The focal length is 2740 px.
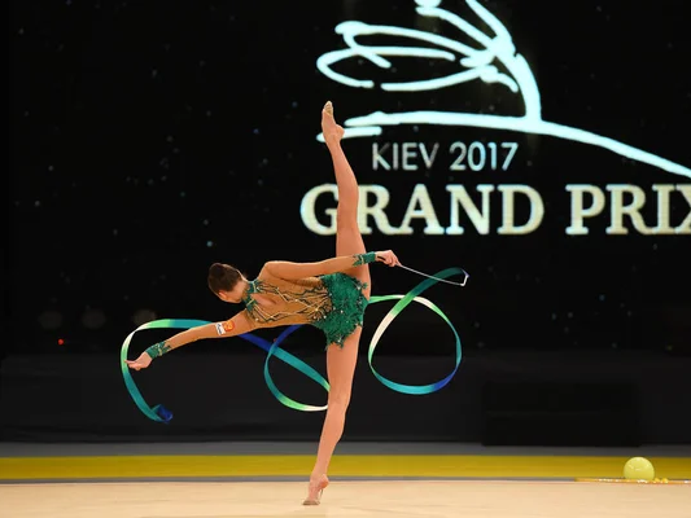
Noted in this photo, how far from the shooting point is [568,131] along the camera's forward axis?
797 inches

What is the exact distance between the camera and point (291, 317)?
13916 millimetres

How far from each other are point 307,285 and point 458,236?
6.42 m

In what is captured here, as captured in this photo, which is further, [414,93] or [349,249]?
[414,93]

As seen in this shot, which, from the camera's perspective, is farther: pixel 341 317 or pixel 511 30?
pixel 511 30

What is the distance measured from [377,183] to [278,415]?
190cm

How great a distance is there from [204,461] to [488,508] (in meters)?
5.15

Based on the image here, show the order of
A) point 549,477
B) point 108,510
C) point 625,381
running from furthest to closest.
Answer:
point 625,381 → point 549,477 → point 108,510

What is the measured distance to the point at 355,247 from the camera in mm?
13995

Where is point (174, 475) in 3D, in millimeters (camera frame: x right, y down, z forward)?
(-1048, 1330, 16771)

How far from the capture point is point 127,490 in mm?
15093

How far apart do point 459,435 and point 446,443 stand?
0.16m

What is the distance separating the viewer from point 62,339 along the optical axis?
66.9ft

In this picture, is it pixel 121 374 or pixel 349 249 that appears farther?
pixel 121 374

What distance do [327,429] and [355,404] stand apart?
6584 mm

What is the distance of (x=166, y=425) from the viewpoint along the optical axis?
2060cm

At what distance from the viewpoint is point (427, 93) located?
20343mm

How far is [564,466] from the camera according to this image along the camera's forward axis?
1803 cm

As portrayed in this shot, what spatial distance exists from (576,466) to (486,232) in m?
2.77

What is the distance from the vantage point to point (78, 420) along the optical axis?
20.5 meters

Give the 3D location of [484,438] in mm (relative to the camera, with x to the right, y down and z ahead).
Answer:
(1012, 1310, 19984)

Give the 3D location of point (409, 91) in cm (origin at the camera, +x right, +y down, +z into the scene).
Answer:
(47, -125, 2033)

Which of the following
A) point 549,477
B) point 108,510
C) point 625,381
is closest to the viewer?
point 108,510
